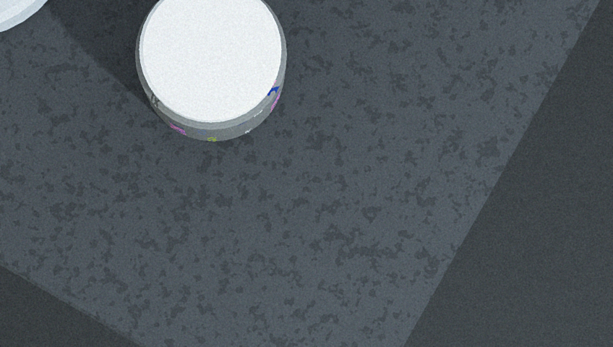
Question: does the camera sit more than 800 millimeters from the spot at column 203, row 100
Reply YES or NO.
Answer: YES

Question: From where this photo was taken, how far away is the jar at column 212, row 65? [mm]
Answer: Roughly 1073 millimeters

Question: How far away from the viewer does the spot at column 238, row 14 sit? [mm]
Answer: Roughly 1075 millimeters

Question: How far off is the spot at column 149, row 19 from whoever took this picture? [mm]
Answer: Roughly 1074 millimeters

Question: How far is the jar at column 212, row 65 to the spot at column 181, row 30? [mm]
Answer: Roughly 24 millimeters

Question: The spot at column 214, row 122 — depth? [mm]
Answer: Roughly 1087 millimeters

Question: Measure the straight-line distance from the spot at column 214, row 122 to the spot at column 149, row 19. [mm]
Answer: Roughly 64 millimeters

